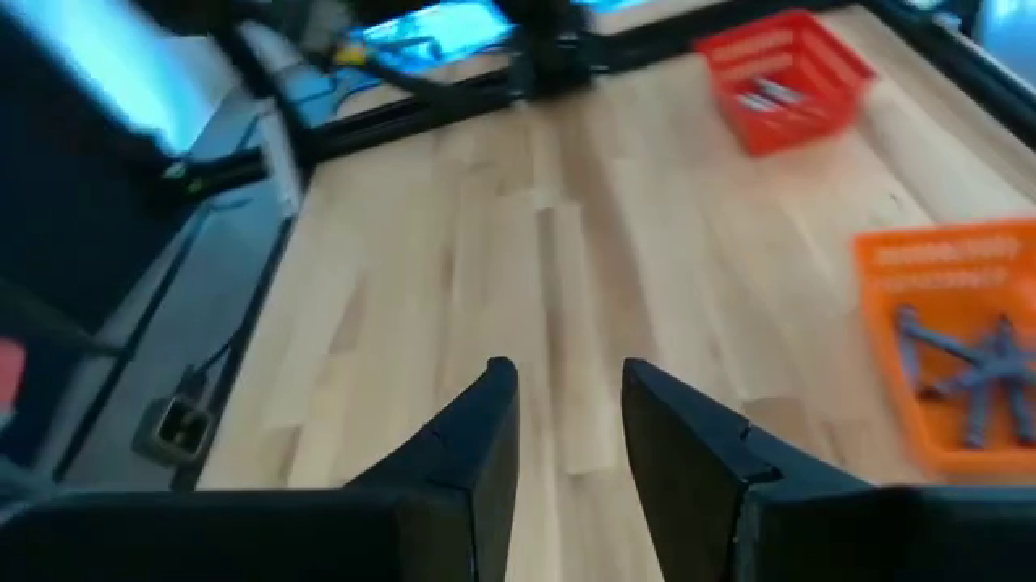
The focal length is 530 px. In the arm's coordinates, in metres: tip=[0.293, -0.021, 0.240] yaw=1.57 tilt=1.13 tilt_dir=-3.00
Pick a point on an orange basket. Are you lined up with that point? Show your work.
Orange basket: pixel (955, 272)
Where the gripper would land, going straight down: below the picture
Offset right in the picture ~ 0.214 m
Offset up in the picture ~ 0.182 m
Picture right, in the arm's axes = (cos(yaw), sin(yaw)) = (cos(1.57), sin(1.57)) = (0.001, 1.000)
Picture up, in the arm's axes = (-sin(yaw), cos(yaw)) = (-1.000, 0.001)
Move = offset right * picture right + offset up * picture up = 0.214 * (0.001, 1.000) + 0.182 * (-1.000, 0.001) = (-0.182, 0.214) m
Goal = tip + move = (0.293, -0.021) + (-0.182, 0.214) = (0.111, 0.193) m
Length of the move = sqrt((-0.182)**2 + 0.214**2) = 0.281 m
Lined up (within 0.02 m)? 0.281 >= 0.02, so no
